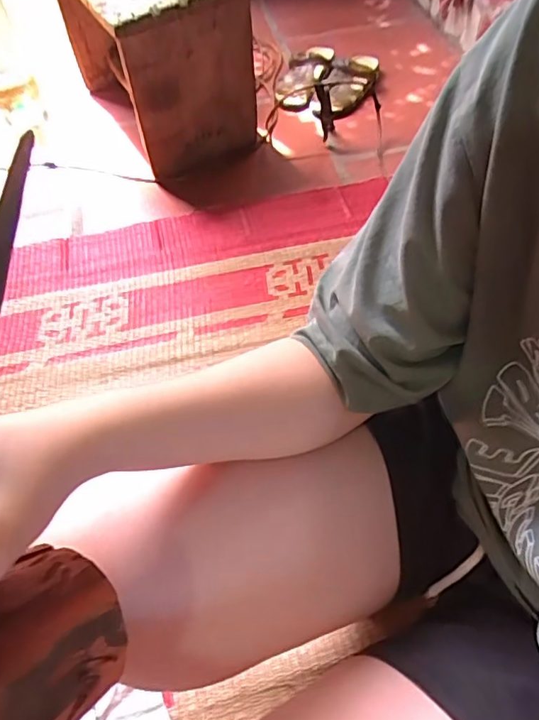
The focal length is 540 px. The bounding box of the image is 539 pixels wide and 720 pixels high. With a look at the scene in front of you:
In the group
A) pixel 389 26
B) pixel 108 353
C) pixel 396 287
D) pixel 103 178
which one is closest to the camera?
pixel 396 287

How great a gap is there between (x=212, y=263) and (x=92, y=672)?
2.471 feet

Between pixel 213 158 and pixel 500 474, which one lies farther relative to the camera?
pixel 213 158

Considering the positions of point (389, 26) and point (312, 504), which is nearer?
point (312, 504)

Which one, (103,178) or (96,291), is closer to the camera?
(96,291)

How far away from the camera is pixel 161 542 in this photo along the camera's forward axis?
0.980ft

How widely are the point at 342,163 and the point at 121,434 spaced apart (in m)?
0.958

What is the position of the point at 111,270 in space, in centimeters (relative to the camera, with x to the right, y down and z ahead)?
(-26.8, -15.1, 91.0)

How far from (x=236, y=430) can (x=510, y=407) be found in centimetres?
17.9

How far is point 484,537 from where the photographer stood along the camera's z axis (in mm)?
374

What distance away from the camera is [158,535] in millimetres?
299

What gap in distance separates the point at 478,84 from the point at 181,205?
84.1cm

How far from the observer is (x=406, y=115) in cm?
114.7

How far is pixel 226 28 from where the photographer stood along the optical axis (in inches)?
36.20

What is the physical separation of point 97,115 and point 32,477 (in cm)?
117.9

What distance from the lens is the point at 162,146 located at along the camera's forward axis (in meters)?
0.973

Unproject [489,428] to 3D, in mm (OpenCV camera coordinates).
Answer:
(151, 47, 379)

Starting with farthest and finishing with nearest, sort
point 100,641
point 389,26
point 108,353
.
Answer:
point 389,26
point 108,353
point 100,641

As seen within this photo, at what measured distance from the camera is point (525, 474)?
34.4 cm

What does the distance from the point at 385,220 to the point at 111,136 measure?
1032 millimetres

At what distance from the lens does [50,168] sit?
1.031 metres

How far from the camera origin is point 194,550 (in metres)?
0.306

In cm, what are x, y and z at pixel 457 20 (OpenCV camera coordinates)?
(46.6, -84.3, 136.3)
